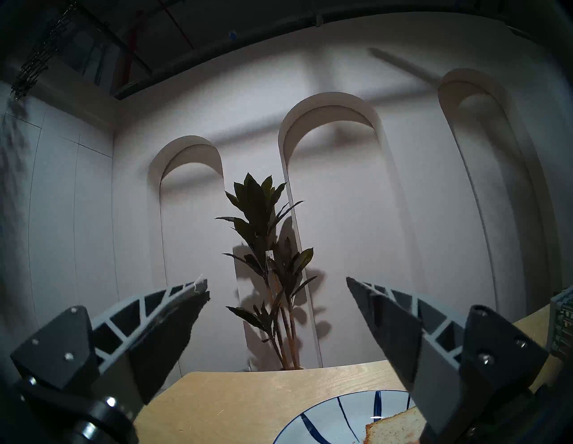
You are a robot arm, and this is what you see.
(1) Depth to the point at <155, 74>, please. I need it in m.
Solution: That's 2.008 m.
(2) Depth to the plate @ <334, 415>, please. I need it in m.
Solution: That's 0.232 m.
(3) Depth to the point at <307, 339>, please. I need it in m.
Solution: That's 1.449 m.
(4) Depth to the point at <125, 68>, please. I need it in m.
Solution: That's 2.785 m.
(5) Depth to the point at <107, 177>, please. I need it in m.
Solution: That's 1.902 m.
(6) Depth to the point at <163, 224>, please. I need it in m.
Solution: That's 2.014 m.
